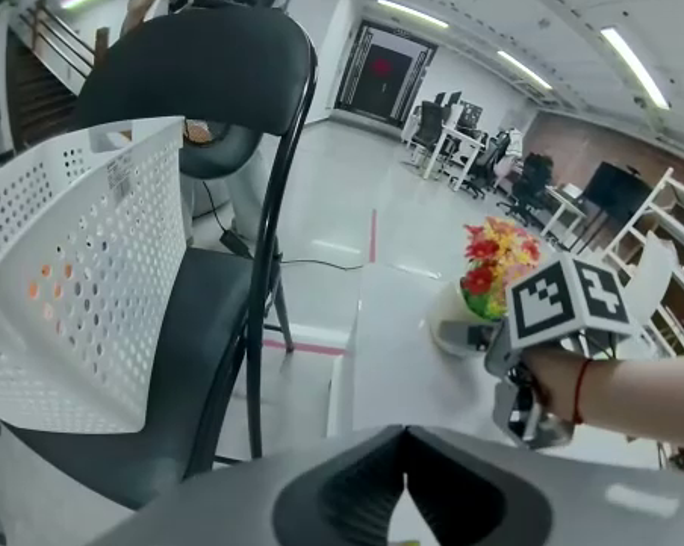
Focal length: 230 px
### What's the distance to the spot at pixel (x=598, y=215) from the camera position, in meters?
2.202 m

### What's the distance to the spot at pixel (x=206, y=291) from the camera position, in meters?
0.339 m

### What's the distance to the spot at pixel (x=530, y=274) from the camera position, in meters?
0.150 m

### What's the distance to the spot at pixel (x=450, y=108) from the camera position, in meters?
2.517 m

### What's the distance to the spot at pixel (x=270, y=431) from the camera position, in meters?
0.526 m

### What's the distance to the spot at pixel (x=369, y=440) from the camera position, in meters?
0.071 m

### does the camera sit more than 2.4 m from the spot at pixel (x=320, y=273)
no

